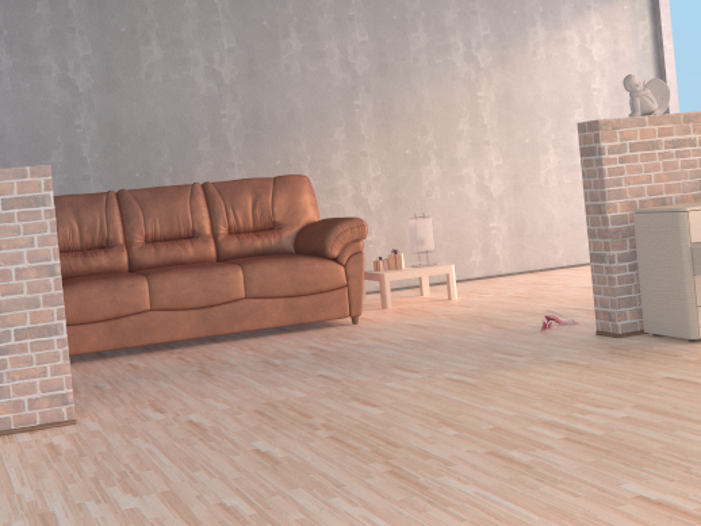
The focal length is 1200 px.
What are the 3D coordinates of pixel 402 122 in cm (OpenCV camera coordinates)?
(41, -110, 929)

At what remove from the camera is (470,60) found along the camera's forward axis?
9.47m

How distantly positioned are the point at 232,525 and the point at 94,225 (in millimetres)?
4584

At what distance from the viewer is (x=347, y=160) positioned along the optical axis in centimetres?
915

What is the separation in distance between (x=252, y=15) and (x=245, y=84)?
0.52 metres

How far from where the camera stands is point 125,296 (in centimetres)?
687

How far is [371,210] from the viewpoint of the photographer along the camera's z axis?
30.3 feet

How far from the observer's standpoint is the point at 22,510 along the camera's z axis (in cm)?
361

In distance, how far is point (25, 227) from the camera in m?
4.85

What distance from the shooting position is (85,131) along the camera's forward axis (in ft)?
27.9

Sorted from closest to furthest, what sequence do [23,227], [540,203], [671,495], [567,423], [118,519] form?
1. [671,495]
2. [118,519]
3. [567,423]
4. [23,227]
5. [540,203]

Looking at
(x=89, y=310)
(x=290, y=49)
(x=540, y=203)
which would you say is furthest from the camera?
(x=540, y=203)

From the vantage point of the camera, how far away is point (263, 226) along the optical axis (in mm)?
7894

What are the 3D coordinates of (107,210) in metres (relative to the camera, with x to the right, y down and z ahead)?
(-1.53, -0.34, 7.58)

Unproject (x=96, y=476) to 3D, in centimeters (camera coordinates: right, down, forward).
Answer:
(-82, 69, 395)

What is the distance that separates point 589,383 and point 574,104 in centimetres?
548

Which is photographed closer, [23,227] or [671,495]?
[671,495]

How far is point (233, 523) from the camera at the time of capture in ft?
10.6

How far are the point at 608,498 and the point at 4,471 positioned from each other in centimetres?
213

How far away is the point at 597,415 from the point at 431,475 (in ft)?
2.75

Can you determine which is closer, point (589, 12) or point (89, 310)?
point (89, 310)

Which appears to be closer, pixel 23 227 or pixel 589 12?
pixel 23 227

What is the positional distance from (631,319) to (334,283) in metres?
2.09
